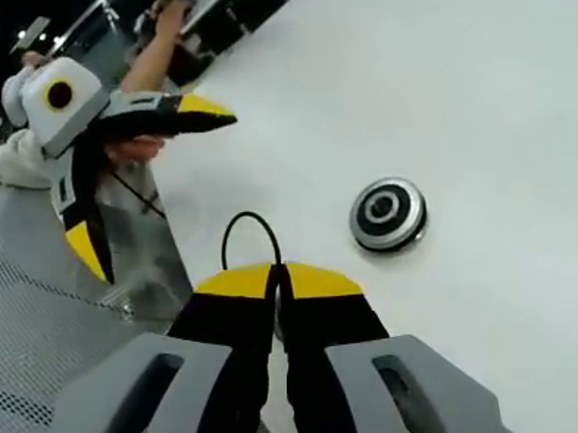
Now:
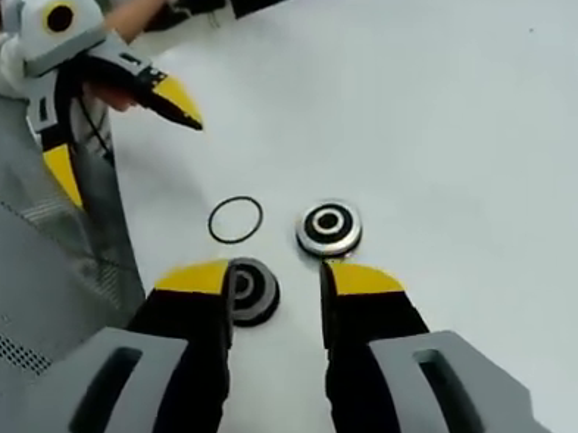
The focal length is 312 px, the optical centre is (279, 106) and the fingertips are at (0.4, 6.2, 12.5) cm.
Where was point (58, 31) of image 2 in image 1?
[62, 108]
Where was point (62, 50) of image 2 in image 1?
[73, 125]
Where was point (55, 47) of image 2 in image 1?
[65, 124]
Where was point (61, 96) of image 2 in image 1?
[79, 171]
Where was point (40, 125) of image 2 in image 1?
[62, 206]
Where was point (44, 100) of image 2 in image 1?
[63, 180]
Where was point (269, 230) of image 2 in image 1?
[326, 233]
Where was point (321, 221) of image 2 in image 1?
[374, 209]
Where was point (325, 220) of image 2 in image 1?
[379, 206]
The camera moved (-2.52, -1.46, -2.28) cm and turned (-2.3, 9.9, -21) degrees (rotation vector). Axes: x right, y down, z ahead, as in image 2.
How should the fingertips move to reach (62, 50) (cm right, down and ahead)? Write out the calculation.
Match in image 1: (73, 125)
Lens distortion: significant, but it mostly cancels in the depth
Without the rotation = (73, 125) rotated by (2.3, -9.9, 21) degrees = (-4, 17)
Parallax in x = -4 - 62 = -66 px
Pixels from centre = -4 - 279 = -283 px
Depth = (focal length · move right - pixels from centre · move ahead) / parallax = (312 · (-2.52) - (-283) · (-2.28)) / (-66) = (-786.24 - 645.24) / (-66) = -1431.48 / (-66) = 21.7 cm
Right of the camera ≈ -18.5 cm
Down from the camera ≈ -4.8 cm
From the fingertips = (right, down, depth) - fingertips = (-18.5, -4.8, 21.7) - (0.4, 6.2, 12.5) = (-18.9, -11.0, 9.2) cm
Would closing now pinch that exact spot? no
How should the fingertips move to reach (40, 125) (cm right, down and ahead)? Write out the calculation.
Match in image 1: (62, 206)
Lens distortion: significant, but it mostly cancels in the depth
Without the rotation = (62, 206) rotated by (2.3, -9.9, 21) degrees = (-51, 100)
Parallax in x = -51 - 40 = -91 px
Pixels from centre = -51 - 279 = -330 px
Depth = (focal length · move right - pixels from centre · move ahead) / parallax = (312 · (-2.52) - (-330) · (-2.28)) / (-91) = (-786.24 - 752.4) / (-91) = -1538.64 / (-91) = 16.9 cm
Right of the camera ≈ -16.5 cm
Down from the camera ≈ 1.3 cm
From the fingertips = (right, down, depth) - fingertips = (-16.5, 1.3, 16.9) - (0.4, 6.2, 12.5) = (-16.9, -4.9, 4.4) cm
Would closing now pinch that exact spot? no
